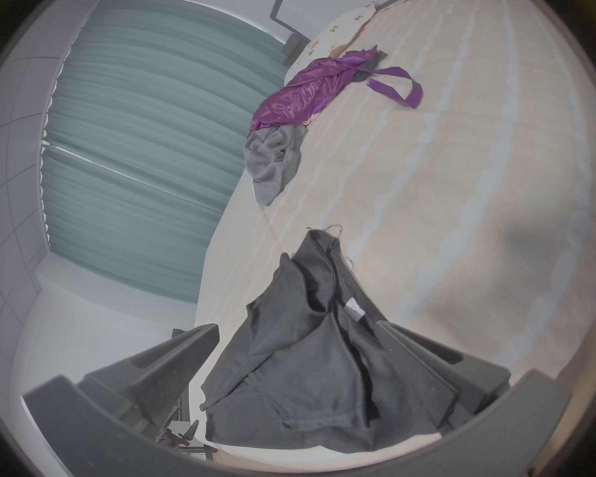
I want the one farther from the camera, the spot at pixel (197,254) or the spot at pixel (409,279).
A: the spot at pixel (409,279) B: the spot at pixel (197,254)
B

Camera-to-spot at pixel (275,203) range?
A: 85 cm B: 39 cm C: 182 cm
B

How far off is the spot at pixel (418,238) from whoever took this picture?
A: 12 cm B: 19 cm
A

